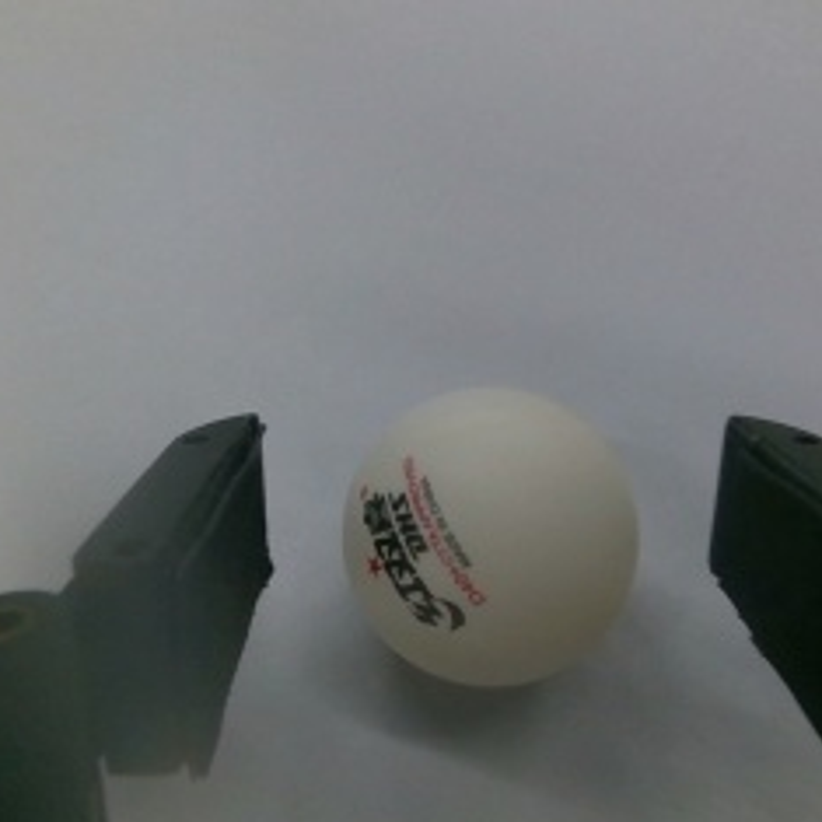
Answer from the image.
1. Test: the white ping-pong ball width greater than 2.3 cm?
Yes.
